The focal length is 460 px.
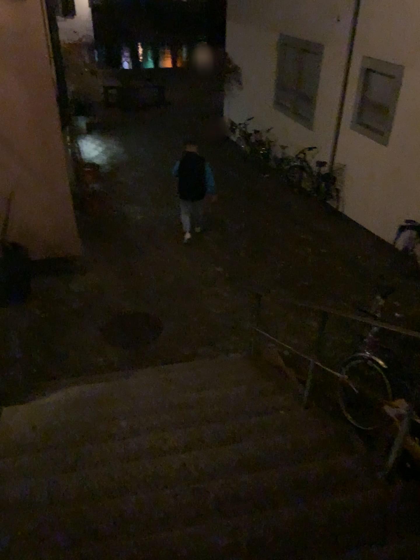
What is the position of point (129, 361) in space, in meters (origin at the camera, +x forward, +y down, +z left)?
(4.76, 0.89, 0.82)

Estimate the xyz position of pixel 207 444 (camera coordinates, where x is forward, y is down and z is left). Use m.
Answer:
(2.95, 1.08, 0.01)

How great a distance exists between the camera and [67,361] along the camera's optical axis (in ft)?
15.5

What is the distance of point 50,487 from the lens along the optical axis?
8.30 ft

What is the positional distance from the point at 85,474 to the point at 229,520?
36.8 inches

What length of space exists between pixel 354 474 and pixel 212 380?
1898mm

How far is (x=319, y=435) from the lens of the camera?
290cm

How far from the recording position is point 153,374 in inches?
175

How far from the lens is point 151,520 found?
215 cm

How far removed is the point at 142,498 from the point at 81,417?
1.38 meters

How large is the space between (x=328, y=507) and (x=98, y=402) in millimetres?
2250

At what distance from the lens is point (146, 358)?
4773 millimetres

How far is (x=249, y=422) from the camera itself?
3271 millimetres

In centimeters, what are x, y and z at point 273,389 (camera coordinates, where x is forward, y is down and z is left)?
(394, 98, -55)

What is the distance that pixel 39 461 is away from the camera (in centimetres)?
284

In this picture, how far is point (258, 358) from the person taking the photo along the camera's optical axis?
470cm
